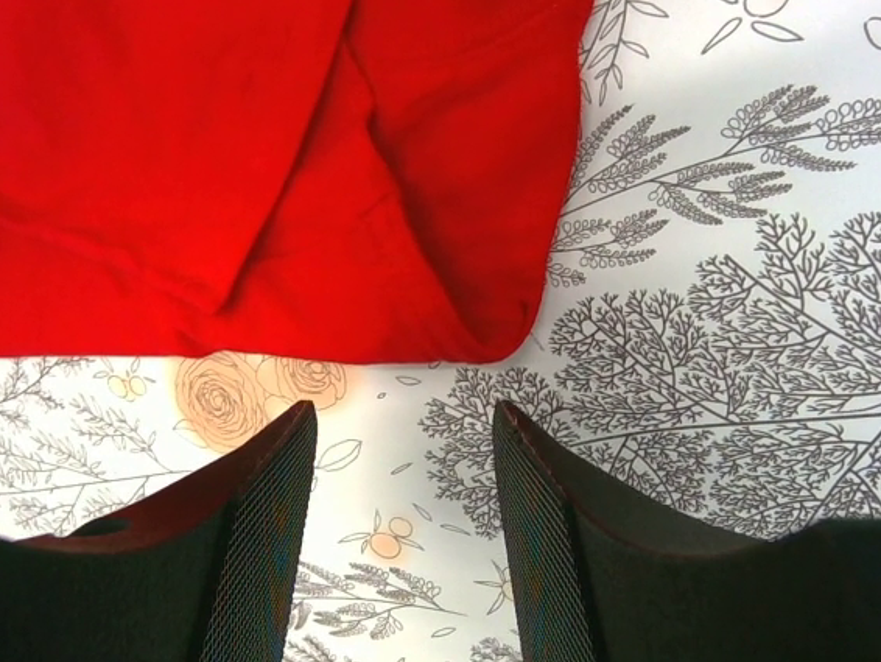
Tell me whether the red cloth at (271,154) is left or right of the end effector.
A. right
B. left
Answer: B. left
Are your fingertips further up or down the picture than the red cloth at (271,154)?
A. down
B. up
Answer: A. down
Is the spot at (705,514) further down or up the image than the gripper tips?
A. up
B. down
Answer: B. down
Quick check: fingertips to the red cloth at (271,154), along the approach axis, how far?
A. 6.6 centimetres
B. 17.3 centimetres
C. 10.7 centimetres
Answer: A. 6.6 centimetres
